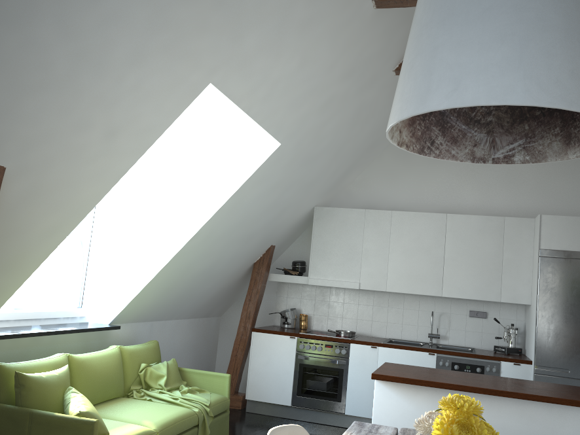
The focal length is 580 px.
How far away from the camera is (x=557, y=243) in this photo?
571 centimetres

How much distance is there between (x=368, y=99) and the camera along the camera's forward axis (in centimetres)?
548

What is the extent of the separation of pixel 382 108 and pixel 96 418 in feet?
13.2

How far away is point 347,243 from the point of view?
6.59m

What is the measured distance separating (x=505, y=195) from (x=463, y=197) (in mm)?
463

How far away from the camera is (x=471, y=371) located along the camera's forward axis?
577cm

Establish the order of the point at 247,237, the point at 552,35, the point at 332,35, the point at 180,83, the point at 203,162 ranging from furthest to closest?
the point at 247,237 > the point at 203,162 > the point at 332,35 > the point at 180,83 > the point at 552,35

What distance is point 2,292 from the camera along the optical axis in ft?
11.6

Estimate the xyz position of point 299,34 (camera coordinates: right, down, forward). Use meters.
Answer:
(0.06, -1.19, 3.77)

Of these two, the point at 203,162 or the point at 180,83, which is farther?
the point at 203,162

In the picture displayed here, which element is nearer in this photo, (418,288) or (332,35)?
(332,35)

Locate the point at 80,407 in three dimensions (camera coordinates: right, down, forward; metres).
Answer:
(-1.20, 1.09, 3.35)

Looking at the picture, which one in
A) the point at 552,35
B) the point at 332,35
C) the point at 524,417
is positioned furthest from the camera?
the point at 332,35

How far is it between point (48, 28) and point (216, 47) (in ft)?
3.48

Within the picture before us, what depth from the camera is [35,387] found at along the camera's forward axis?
342 centimetres

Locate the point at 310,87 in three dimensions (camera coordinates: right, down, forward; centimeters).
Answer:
(16, -100, 444)

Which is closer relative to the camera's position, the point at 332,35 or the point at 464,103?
the point at 464,103

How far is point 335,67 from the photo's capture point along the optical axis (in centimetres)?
449

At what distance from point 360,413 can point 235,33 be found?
4258mm

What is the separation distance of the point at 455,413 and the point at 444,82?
3.21ft

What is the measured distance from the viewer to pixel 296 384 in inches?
246

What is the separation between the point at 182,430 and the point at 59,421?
1162 mm

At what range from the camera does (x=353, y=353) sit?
6131mm
